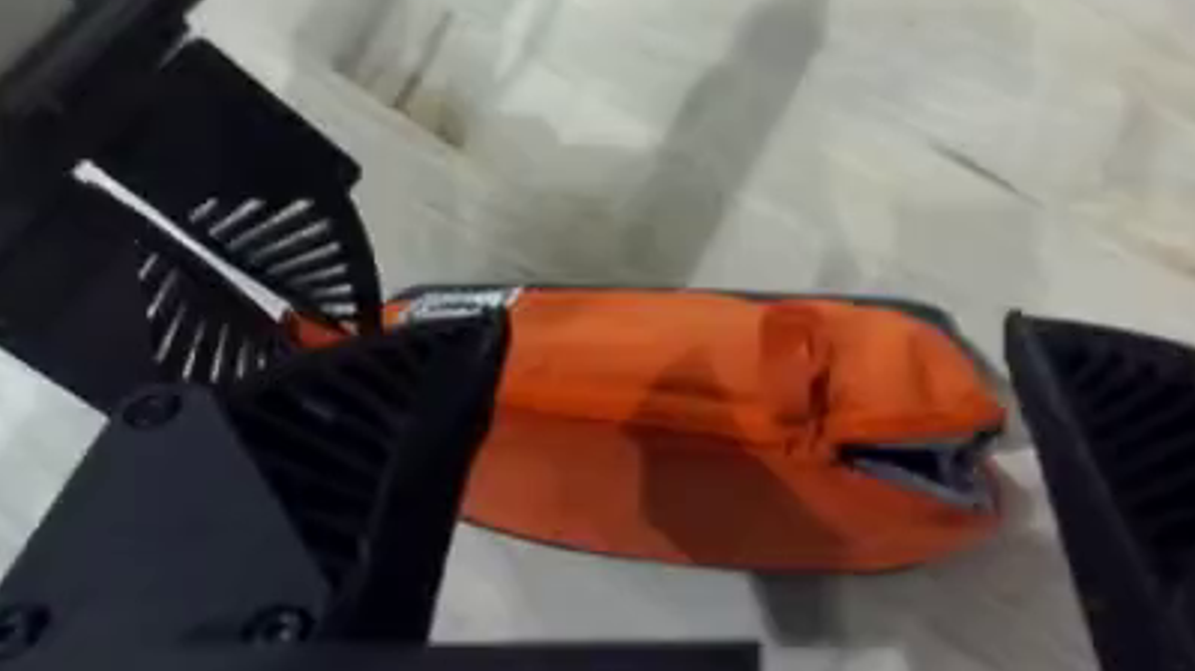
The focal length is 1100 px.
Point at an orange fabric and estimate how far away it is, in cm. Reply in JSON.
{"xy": [684, 402], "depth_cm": 27.5}
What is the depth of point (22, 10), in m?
0.232
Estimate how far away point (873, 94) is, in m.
0.381
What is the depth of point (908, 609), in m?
0.344
